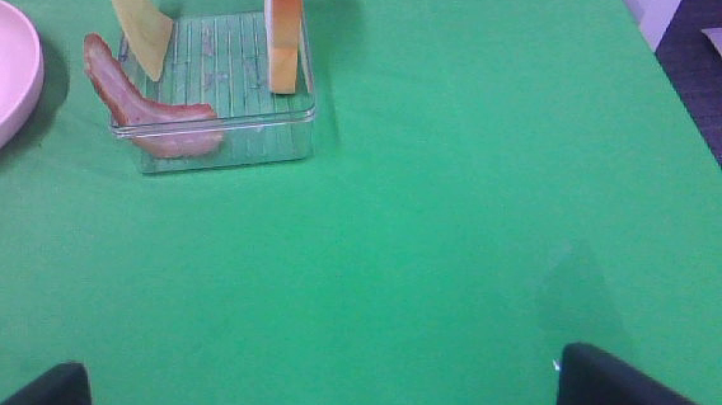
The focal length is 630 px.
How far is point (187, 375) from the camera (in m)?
0.353
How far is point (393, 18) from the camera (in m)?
0.532
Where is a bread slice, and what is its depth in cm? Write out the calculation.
Pixel: (285, 57)
Edges: (266, 21), (301, 22)
Size in the image = √((301 - 266)² + (22 - 21)²) = 35 px
Physical size ≈ 2.3 cm
Depth = focal length · physical size / size in the image = 630 · 2.3 / 35 = 41.4 cm
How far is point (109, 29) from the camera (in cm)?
53.3
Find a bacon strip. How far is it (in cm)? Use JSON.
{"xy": [130, 108], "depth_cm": 41.8}
